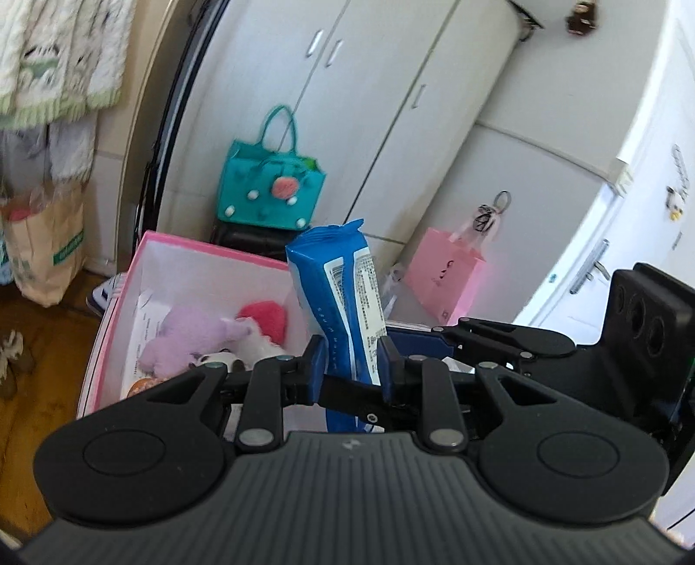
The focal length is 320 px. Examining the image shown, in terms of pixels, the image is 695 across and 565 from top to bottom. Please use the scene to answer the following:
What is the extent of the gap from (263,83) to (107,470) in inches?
40.32

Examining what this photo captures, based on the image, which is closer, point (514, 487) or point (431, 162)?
point (514, 487)

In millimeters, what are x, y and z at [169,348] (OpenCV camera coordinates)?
(-176, 78, 275)

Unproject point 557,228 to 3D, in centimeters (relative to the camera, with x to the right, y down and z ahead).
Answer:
(62.8, -12.1, 83.4)

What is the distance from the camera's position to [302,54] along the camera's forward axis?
2.712ft

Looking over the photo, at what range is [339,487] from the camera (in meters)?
0.043

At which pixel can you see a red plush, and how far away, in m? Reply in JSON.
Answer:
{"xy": [265, 314], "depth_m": 0.398}

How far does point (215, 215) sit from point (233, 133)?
0.875 ft

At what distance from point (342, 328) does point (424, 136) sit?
116.3 centimetres

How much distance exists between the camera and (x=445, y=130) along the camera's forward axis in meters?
1.164

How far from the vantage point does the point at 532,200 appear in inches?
36.66

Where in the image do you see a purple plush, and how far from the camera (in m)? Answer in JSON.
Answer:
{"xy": [187, 334], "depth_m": 0.294}

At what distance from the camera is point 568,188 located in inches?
31.87

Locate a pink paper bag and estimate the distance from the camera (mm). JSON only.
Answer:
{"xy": [442, 278], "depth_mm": 1128}

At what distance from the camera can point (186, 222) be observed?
1.015 meters

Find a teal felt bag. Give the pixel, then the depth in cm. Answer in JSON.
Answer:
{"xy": [269, 191], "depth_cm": 88.1}

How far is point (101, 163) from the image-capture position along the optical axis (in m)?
0.851

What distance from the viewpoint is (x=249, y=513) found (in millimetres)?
36

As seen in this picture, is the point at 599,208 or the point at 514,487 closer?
the point at 514,487

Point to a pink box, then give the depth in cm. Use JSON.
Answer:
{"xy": [130, 278], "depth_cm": 25.8}

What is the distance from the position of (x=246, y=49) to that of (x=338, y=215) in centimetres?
70.0

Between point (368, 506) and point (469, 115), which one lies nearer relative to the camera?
point (368, 506)
